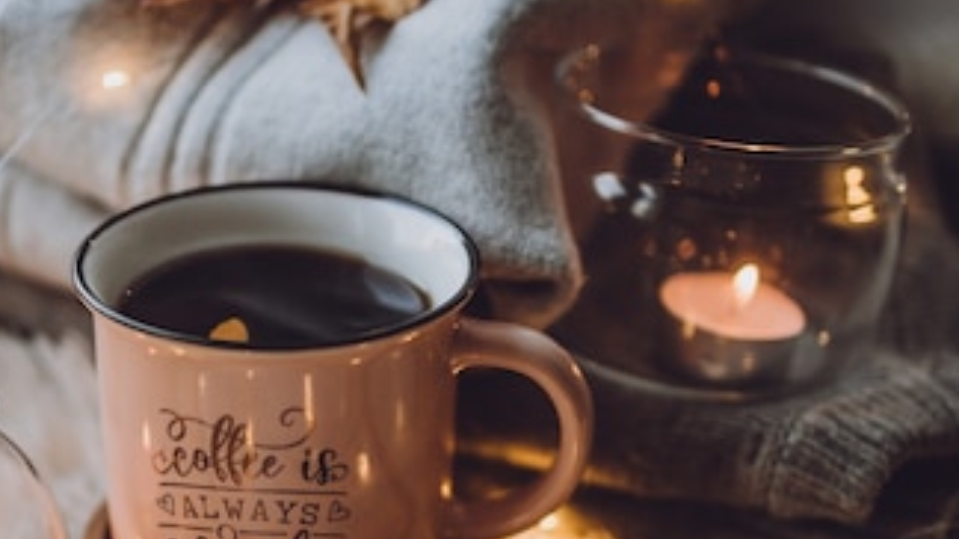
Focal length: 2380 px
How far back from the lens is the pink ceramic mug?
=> Roughly 49.3 centimeters
